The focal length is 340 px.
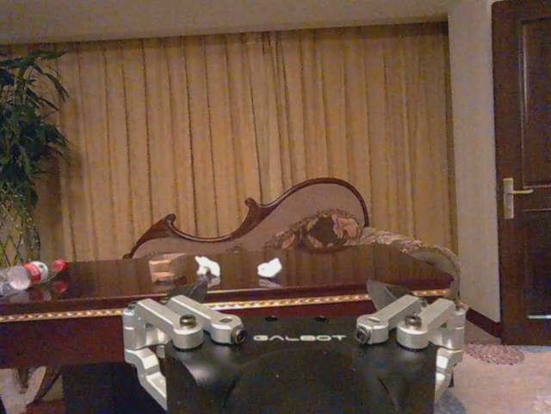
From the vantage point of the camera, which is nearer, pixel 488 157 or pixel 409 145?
pixel 488 157

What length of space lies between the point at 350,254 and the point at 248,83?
2202 mm

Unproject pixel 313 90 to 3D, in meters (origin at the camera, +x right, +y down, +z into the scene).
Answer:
(0.358, -1.012, 2.851)

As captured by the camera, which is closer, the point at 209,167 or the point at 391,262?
the point at 391,262

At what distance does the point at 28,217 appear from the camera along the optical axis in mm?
2262

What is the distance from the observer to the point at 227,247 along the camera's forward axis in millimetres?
2264

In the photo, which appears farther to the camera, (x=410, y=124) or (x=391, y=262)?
(x=410, y=124)

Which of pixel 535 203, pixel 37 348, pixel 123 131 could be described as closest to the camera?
pixel 37 348

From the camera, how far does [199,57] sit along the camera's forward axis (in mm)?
2809

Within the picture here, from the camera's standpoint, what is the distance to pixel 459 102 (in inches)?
93.86

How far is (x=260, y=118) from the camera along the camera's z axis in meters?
2.838

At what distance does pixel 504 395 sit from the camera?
1508 mm

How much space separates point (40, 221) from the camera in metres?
2.829

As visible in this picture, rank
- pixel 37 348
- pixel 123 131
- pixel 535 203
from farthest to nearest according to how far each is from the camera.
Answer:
pixel 123 131
pixel 535 203
pixel 37 348

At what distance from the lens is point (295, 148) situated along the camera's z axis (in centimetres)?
285.5

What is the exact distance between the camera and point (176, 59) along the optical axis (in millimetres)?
2804

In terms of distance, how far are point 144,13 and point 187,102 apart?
0.707 m

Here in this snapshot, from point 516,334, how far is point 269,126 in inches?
87.54

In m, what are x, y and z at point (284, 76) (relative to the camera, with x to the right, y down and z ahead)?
(0.109, -1.125, 2.841)

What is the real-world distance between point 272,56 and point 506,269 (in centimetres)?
231.1

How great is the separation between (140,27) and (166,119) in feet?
2.290

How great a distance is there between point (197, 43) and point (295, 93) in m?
0.921

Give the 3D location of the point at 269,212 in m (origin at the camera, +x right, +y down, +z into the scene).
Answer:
(-0.018, 0.022, 2.366)
